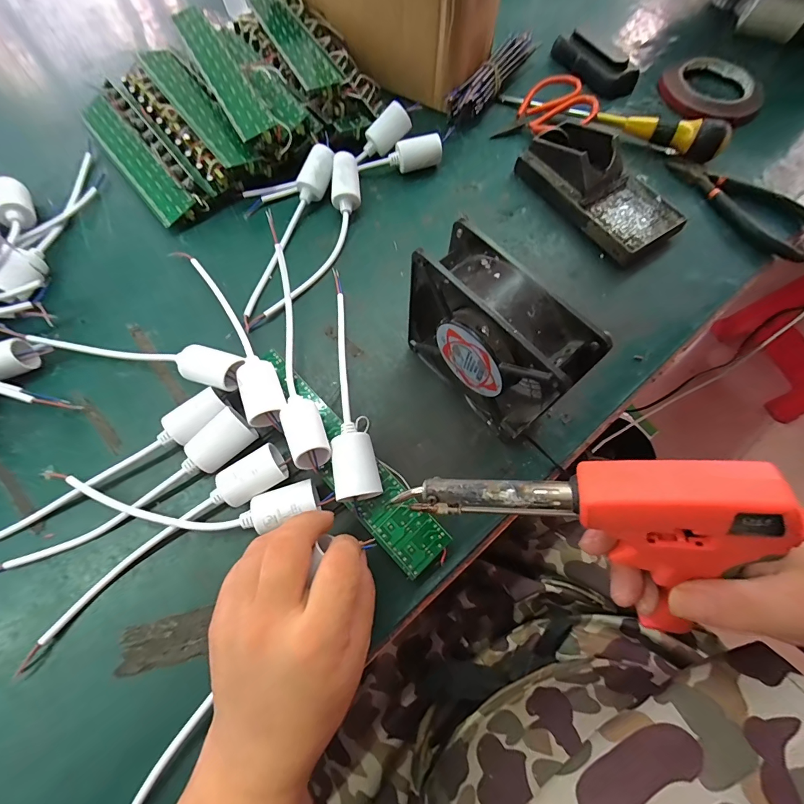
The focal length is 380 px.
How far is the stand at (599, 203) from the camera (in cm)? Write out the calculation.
Edges: (542, 134), (660, 244)
Physical size ≈ 15.7 cm
Size in pixels = √((660 - 542)² + (244 - 134)²) = 161 px
Depth = focal length · physical size / size in pixels = 380 · 15.7 / 161 = 37.1 cm
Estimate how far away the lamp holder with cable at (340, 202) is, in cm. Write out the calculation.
Edges: (345, 151), (254, 328)
Physical size ≈ 18.3 cm
Size in pixels = √((345 - 254)² + (328 - 151)²) = 199 px
Depth = focal length · physical size / size in pixels = 380 · 18.3 / 199 = 34.9 cm
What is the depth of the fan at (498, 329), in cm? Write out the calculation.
Edges: (413, 252), (560, 399)
Physical size ≈ 14.6 cm
Size in pixels = √((560 - 413)² + (399 - 252)²) = 208 px
Depth = focal length · physical size / size in pixels = 380 · 14.6 / 208 = 26.7 cm
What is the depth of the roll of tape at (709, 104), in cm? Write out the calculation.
Edges: (659, 79), (764, 99)
Physical size ≈ 12.3 cm
Size in pixels = √((764 - 659)² + (99 - 79)²) = 107 px
Depth = focal length · physical size / size in pixels = 380 · 12.3 / 107 = 43.7 cm
